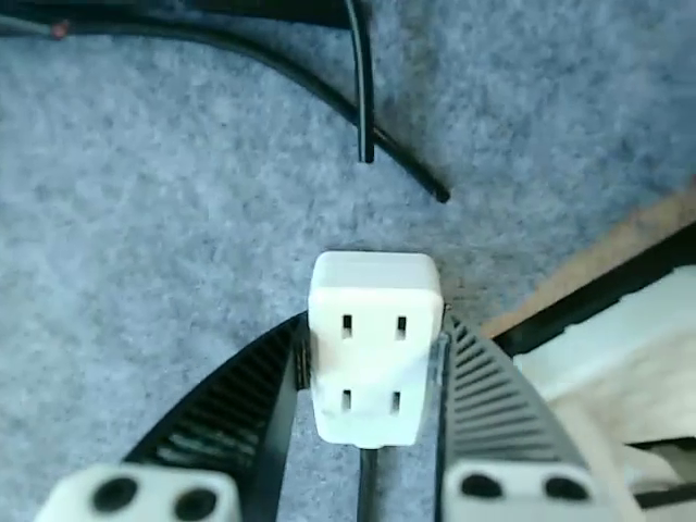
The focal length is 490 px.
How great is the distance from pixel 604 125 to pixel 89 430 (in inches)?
6.36

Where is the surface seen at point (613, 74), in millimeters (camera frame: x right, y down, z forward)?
(58, -41, 107)

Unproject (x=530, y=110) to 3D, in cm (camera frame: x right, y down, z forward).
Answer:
(4.1, -3.4, 10.9)

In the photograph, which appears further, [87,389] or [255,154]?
[87,389]

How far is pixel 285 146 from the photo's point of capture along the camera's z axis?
4.28 inches

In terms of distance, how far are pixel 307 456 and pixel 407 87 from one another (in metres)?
0.114

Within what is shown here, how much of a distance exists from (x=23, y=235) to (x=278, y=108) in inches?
2.70

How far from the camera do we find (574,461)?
8.1 cm

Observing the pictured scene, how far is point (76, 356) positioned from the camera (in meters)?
0.134

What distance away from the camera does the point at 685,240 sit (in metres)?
0.122

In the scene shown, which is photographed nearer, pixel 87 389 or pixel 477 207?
pixel 477 207

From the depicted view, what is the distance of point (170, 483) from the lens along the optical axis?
75mm

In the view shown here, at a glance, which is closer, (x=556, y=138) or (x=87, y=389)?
(x=556, y=138)

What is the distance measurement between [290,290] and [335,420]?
0.123 ft

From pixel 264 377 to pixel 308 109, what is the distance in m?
0.058

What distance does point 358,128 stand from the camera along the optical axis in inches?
4.15

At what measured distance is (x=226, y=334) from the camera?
0.132 meters

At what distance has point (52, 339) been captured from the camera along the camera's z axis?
0.131 meters

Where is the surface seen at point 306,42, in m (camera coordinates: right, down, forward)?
(-0.008, -0.046, 0.102)

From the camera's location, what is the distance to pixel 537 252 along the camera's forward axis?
4.87 inches
